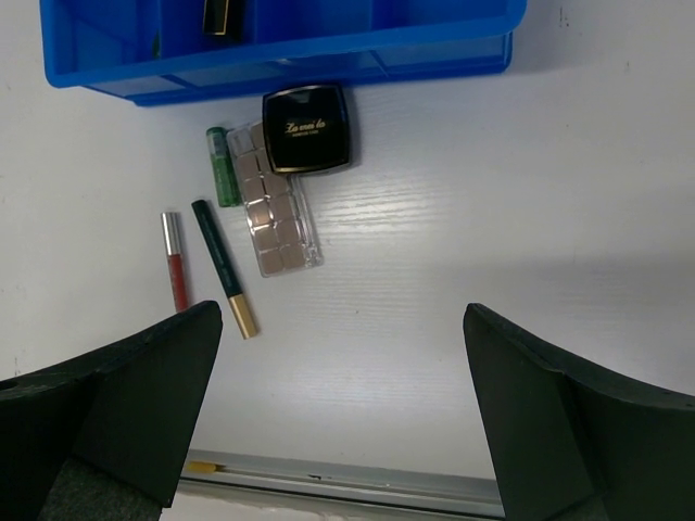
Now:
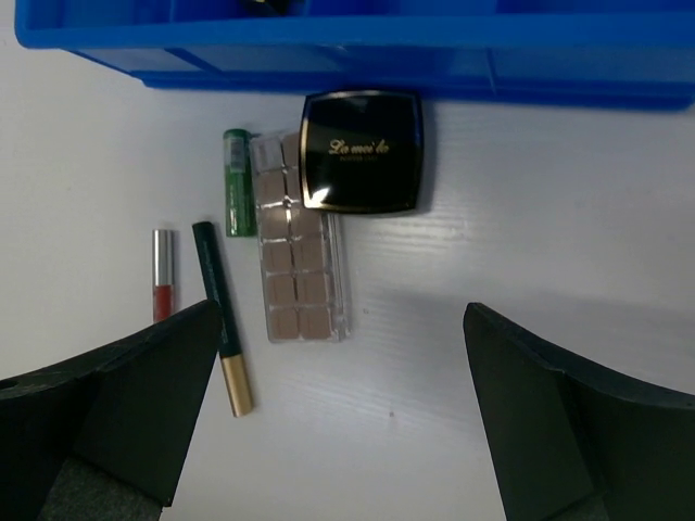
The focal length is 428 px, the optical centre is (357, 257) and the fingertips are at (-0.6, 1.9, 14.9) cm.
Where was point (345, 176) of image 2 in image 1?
[298, 147]
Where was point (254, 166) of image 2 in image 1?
[232, 152]
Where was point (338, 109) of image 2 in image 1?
[286, 102]
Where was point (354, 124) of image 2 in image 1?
[299, 111]
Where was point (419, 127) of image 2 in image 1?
[343, 107]
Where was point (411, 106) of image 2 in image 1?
[335, 94]
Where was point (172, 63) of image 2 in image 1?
[161, 85]
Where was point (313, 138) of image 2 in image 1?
[272, 124]
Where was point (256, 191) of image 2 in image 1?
[237, 170]
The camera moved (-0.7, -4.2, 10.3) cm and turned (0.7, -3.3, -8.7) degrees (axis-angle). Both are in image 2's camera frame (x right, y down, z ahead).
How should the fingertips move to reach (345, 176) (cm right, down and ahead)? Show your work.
Match in image 1: (298, 147)
Lens distortion: small
With the camera's turn undone = (298, 147) rotated by (-0.7, 3.3, 8.7) degrees = (340, 147)
Shift in y = 147 − 176 = -29 px
Pixels from centre = 147 − 257 = -110 px
Depth = (focal length × move down − pixels from centre × move ahead) ÷ shift = (428 × (-4.2) − (-110) × 10.3) ÷ (-29) = (-1797.6 − (-1133)) ÷ (-29) = -664.6 ÷ (-29) = 22.9 cm
Right of the camera = (x − centre x) × depth ÷ focal length = (345 − 357) × 22.9 ÷ 428 = -0.6 cm
Down from the camera = (y − centre y) × depth ÷ focal length = (176 − 257) × 22.9 ÷ 428 = -4.3 cm
Offset = (right, down, depth) − fingertips = (-0.6, -4.3, 22.9) − (-0.6, 1.9, 14.9) = (0.0, -6.2, 8.0) cm
Between the fingers? no
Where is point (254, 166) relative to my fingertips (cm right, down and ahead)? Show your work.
Match in image 1: (232, 152)
Lens distortion: small
With the camera's turn undone = (232, 152) rotated by (-0.7, 3.3, 8.7) degrees = (275, 143)
Shift in y = 143 − 166 = -23 px
Pixels from centre = 143 − 257 = -114 px
Depth = (focal length × move down − pixels from centre × move ahead) ÷ shift = (428 × (-4.2) − (-114) × 10.3) ÷ (-23) = (-1797.6 − (-1174.2)) ÷ (-23) = -623.4 ÷ (-23) = 27.1 cm
Right of the camera = (x − centre x) × depth ÷ focal length = (254 − 357) × 27.1 ÷ 428 = -6.5 cm
Down from the camera = (y − centre y) × depth ÷ focal length = (166 − 257) × 27.1 ÷ 428 = -5.8 cm
Offset = (right, down, depth) − fingertips = (-6.5, -5.8, 27.1) − (-0.6, 1.9, 14.9) = (-5.9, -7.7, 12.2) cm
Between the fingers? no
